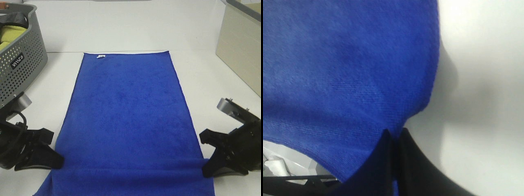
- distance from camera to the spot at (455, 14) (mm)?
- Around 108 mm.
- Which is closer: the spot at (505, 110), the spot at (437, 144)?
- Looks like the spot at (505, 110).
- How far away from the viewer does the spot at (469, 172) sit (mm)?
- I'd say 141 mm.
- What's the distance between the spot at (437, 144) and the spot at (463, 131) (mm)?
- Looks like 18 mm.
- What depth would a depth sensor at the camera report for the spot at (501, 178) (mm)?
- It's roughly 133 mm from the lens.
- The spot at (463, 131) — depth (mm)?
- That's 131 mm.
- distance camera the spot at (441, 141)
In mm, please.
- Around 140 mm.
